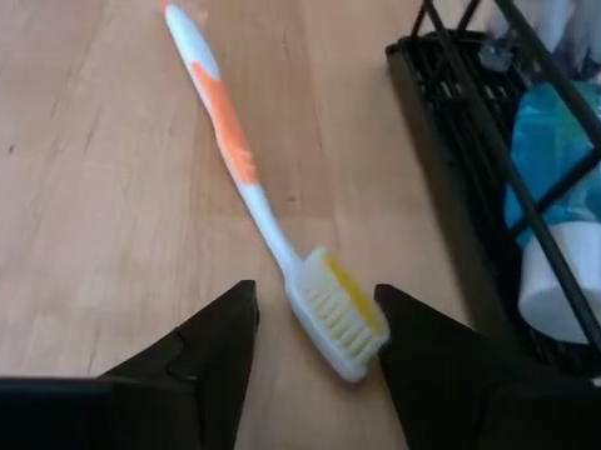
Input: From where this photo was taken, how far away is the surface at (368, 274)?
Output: About 11.7 centimeters from the camera.
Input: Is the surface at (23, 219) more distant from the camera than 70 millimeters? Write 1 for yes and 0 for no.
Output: 1
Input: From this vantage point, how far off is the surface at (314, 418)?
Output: 9.3 centimeters.
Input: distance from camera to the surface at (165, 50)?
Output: I'd say 16.2 centimeters.
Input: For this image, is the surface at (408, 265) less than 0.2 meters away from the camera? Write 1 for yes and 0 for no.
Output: 1
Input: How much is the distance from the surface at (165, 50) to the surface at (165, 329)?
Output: Best guess: 11.8 centimeters.
